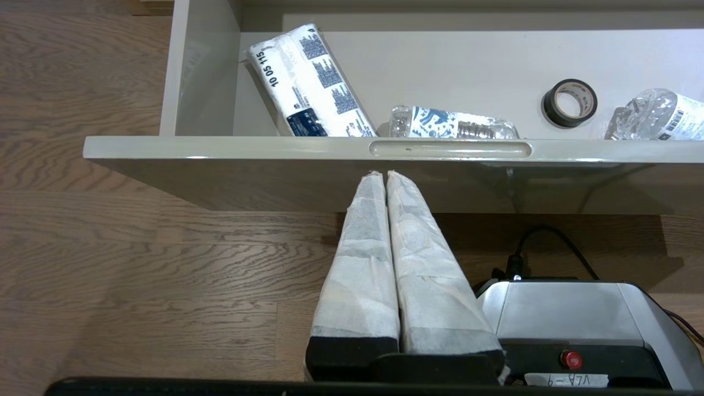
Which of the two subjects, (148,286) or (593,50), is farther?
(148,286)

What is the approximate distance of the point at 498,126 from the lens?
0.435 metres

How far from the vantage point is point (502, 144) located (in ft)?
0.862

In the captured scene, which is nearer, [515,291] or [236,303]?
[515,291]

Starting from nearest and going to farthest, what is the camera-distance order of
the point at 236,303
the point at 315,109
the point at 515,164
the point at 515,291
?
1. the point at 515,164
2. the point at 315,109
3. the point at 515,291
4. the point at 236,303

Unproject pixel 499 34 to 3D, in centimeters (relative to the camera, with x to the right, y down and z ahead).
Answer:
(21.9, -24.9, 52.3)

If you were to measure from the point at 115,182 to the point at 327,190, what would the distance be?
0.776m

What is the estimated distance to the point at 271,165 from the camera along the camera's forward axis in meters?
0.273

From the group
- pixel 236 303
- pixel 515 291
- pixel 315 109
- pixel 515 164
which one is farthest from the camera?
pixel 236 303

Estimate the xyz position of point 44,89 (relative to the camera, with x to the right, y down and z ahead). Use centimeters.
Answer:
(-80.6, -29.9, 93.2)

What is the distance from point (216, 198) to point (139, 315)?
0.605 m

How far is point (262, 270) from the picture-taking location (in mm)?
832

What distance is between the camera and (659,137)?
1.404 ft

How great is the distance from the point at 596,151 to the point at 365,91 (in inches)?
12.34

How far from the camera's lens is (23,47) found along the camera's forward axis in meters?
0.957

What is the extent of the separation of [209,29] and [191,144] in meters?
0.206

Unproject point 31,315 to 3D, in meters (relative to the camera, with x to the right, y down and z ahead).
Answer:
(-0.734, 0.258, 0.814)

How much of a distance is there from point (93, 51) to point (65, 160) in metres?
0.306

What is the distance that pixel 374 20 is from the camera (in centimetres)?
52.2

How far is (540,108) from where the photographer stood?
50.2cm

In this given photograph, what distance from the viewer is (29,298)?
0.822 metres

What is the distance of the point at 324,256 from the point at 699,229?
2.962 ft

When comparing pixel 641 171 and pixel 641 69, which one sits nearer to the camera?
pixel 641 171
